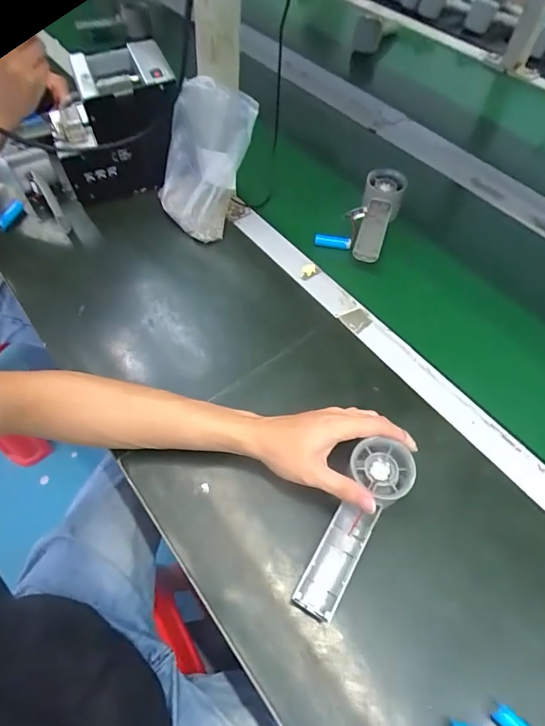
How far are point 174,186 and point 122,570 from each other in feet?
1.688

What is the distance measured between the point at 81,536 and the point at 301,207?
21.35 inches

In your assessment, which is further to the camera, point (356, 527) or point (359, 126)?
point (359, 126)

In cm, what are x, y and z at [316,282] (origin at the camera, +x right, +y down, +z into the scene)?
(5.7, -10.5, 56.6)

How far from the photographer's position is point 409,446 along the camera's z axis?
39.9 centimetres

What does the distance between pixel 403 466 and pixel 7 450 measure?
1083 mm

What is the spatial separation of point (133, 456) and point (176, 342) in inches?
6.84

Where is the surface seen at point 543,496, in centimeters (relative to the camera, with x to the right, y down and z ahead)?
(26.7, 13.2, 42.6)

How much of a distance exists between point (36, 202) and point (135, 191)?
5.54 inches

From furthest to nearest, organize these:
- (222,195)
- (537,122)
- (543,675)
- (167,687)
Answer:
(537,122)
(222,195)
(167,687)
(543,675)

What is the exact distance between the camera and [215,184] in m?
0.588

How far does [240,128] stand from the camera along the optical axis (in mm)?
505

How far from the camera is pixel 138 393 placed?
43.0 centimetres

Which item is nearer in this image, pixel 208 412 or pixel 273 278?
pixel 208 412

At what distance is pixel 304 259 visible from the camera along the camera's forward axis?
1.905 ft

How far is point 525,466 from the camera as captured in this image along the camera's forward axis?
44.1 cm

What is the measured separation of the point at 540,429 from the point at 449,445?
26.2 cm

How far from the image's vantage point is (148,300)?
1.880 ft

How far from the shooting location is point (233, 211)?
24.54 inches

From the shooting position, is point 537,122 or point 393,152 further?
point 537,122

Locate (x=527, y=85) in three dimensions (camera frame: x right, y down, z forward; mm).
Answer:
(484, -527, 821)

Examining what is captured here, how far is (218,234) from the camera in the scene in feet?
1.928

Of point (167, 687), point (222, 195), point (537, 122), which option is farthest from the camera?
point (537, 122)
